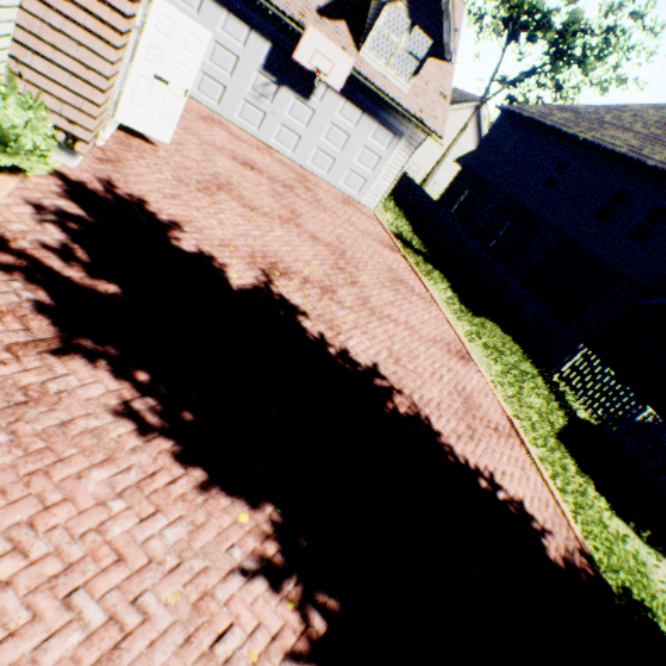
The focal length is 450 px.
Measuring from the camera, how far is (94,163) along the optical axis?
25.1 feet

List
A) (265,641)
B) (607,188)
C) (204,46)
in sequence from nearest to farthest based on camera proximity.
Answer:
(265,641) → (204,46) → (607,188)

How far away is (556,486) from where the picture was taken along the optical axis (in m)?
9.15

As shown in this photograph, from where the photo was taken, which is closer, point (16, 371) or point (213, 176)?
point (16, 371)

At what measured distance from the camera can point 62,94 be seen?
643cm

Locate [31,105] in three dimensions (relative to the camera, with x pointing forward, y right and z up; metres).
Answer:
(5.68, -3.73, 2.78)

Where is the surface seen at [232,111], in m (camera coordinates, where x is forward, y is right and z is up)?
(15.53, -3.37, 7.34)

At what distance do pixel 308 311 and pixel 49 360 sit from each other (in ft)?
14.8

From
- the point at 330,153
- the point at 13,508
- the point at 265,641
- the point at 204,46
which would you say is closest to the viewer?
the point at 13,508

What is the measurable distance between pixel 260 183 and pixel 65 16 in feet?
21.4

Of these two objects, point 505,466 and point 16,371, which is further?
point 505,466

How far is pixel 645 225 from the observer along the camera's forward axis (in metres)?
17.7

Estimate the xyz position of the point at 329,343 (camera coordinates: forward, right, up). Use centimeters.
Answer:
(778, -7, -21)

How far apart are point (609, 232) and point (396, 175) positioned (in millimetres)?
8761

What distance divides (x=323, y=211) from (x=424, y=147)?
44900mm

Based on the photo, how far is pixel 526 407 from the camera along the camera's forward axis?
442 inches

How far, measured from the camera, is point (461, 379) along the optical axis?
33.0 ft

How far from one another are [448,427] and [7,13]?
8.58 metres

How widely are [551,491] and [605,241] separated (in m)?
13.5

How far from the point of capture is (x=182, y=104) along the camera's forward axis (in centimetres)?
935

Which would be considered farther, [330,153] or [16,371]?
[330,153]

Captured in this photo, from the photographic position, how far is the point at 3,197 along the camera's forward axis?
5.53m

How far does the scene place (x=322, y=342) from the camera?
768 centimetres
